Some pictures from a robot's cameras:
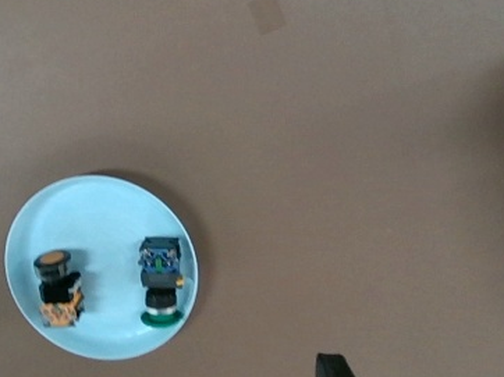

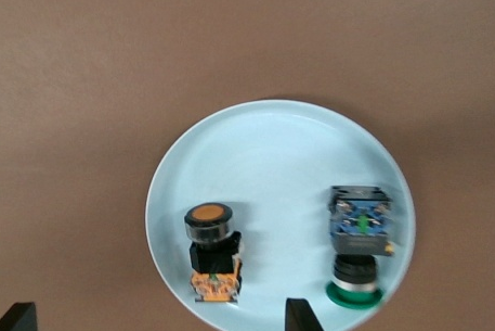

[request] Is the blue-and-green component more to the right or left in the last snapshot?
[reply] right
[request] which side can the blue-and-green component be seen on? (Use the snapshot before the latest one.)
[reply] left
